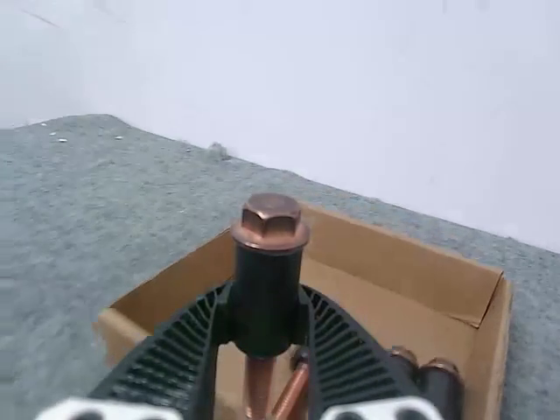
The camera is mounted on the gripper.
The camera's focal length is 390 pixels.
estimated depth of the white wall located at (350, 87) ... 379 millimeters
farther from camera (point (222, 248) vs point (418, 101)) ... point (418, 101)
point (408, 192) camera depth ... 382 millimeters
